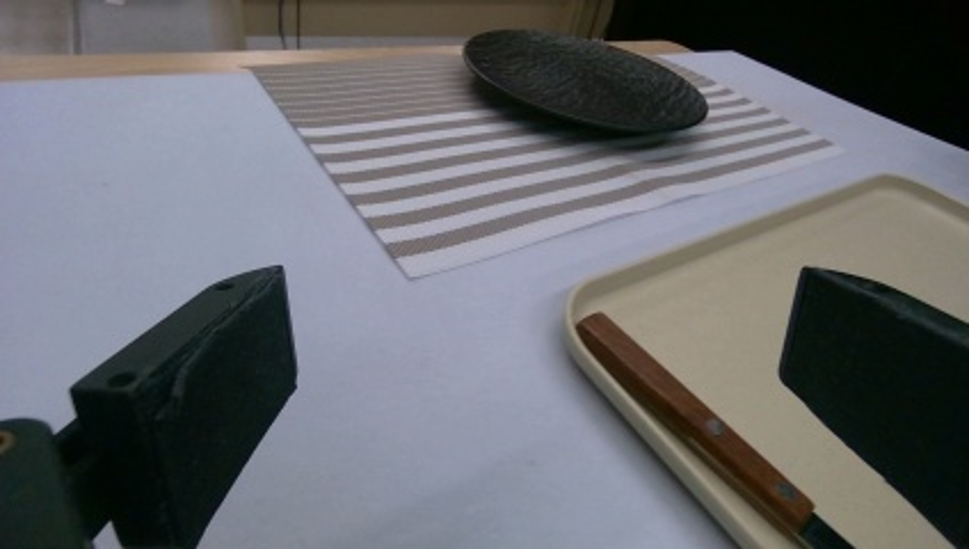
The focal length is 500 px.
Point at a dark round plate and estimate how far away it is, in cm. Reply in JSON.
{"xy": [590, 83], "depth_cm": 44.0}
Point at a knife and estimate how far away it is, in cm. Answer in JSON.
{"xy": [657, 392], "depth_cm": 18.1}
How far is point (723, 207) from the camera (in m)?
0.331
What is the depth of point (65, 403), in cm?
16.0
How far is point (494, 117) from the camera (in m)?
0.372
